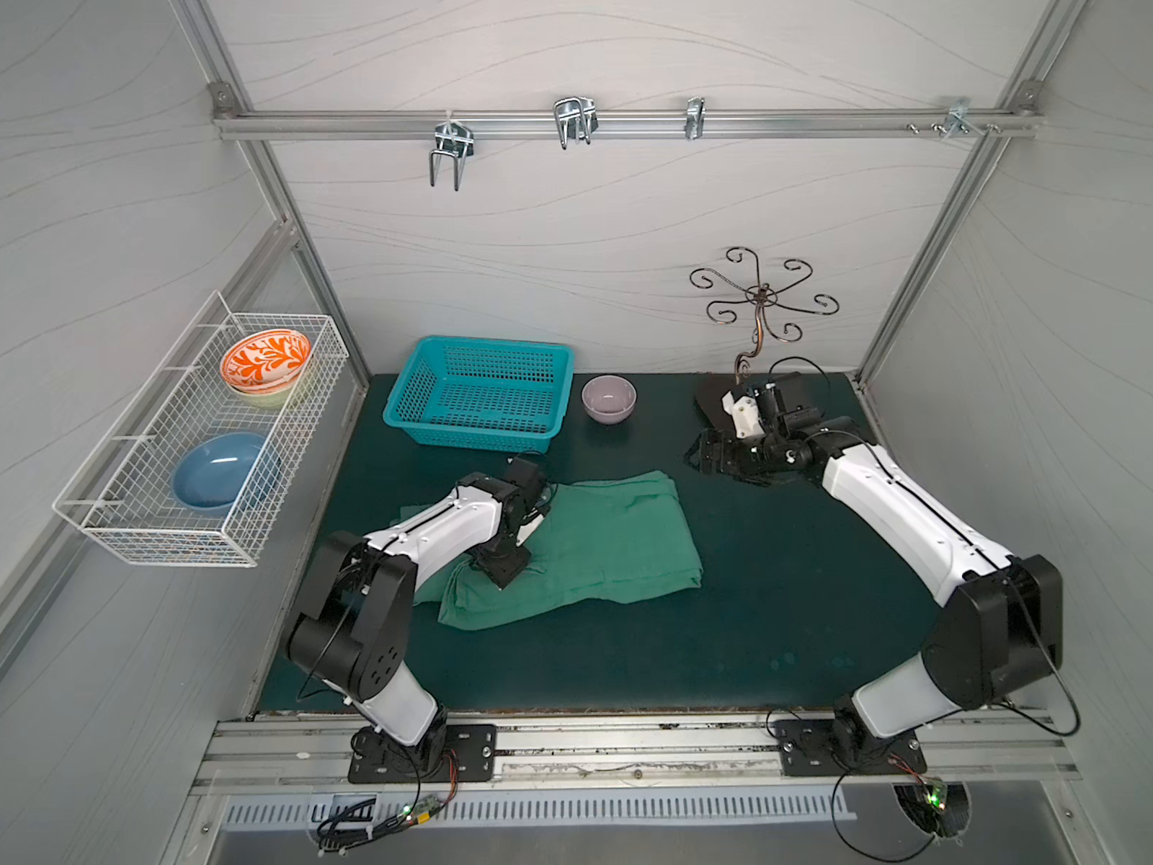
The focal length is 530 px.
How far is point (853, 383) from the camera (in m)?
1.249
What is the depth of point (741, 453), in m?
0.748
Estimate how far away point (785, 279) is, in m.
0.950
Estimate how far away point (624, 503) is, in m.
0.999
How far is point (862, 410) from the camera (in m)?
1.182
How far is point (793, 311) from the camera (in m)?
0.900
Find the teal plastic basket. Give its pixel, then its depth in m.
(520, 388), 1.201 m
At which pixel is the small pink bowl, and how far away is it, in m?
(608, 398), 1.145 m
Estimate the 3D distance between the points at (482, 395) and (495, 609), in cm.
50.4
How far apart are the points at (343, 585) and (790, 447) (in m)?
0.496
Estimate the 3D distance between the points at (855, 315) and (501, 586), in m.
0.926
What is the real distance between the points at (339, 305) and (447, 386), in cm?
27.4
